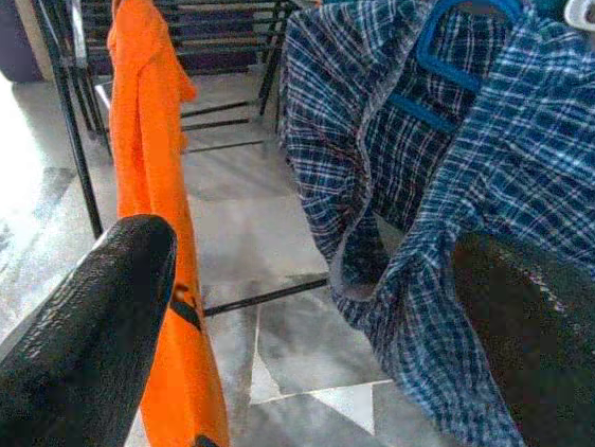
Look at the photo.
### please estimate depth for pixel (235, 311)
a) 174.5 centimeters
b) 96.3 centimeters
b

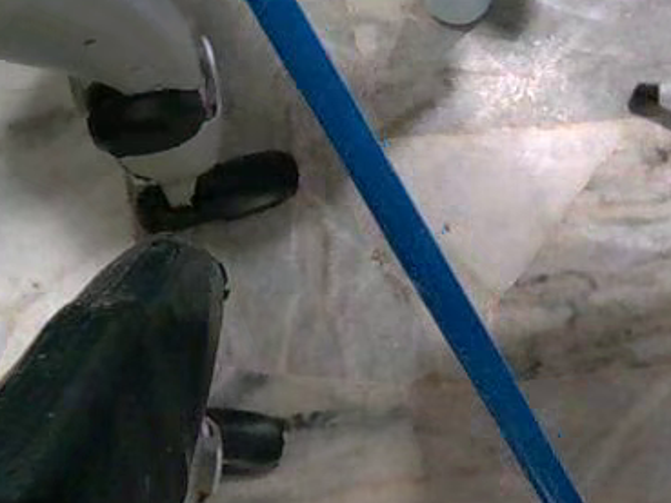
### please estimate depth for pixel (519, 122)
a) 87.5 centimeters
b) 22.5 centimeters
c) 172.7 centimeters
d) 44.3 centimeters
a

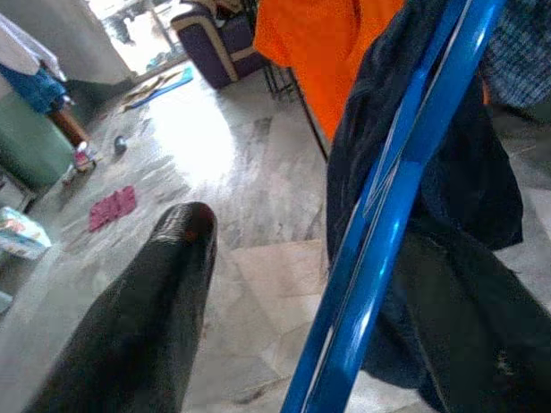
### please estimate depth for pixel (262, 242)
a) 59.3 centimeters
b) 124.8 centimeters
b

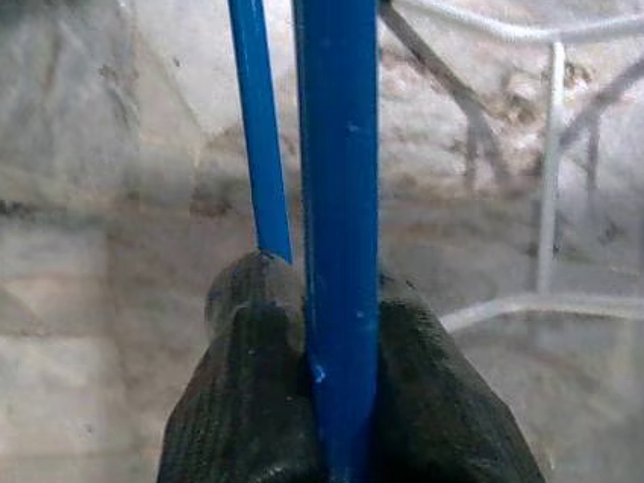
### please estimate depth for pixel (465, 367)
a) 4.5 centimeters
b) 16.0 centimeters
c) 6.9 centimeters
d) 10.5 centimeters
c

